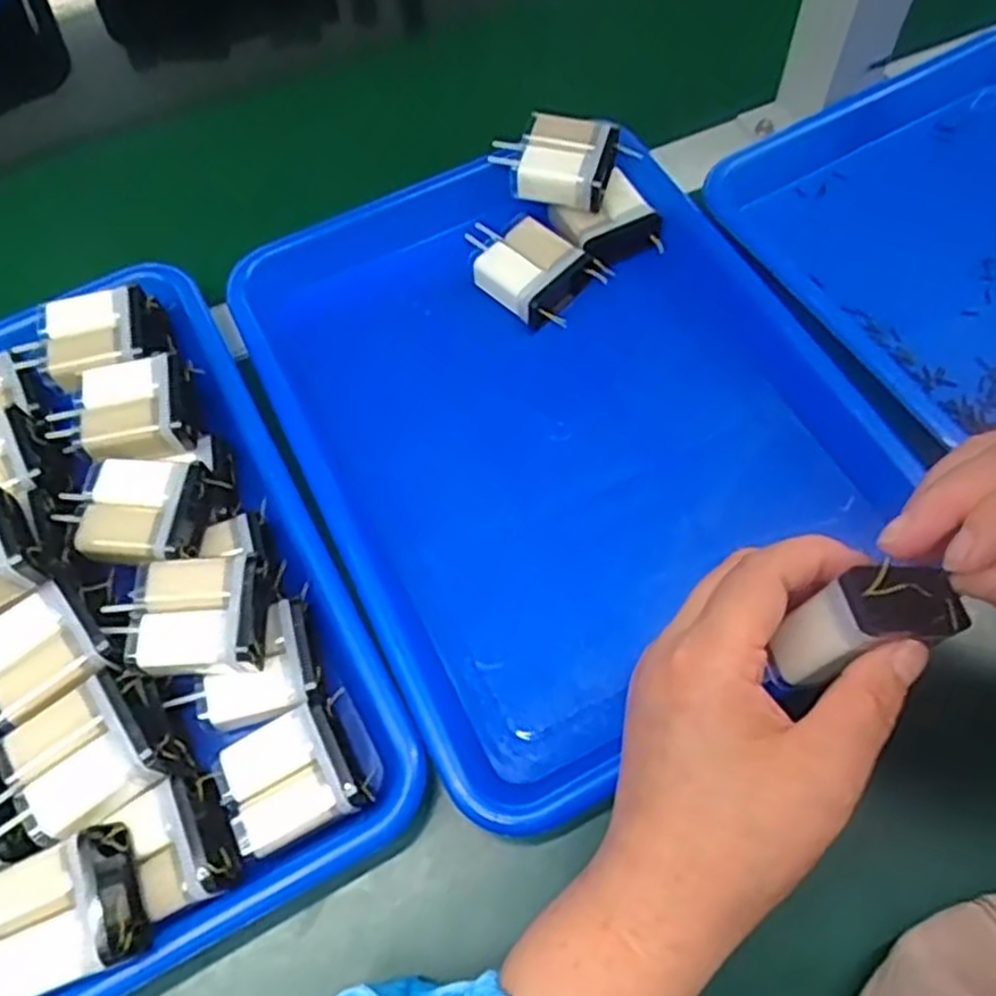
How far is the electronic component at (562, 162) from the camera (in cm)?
44.1
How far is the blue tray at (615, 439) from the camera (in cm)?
40.7
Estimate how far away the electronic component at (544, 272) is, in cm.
44.3
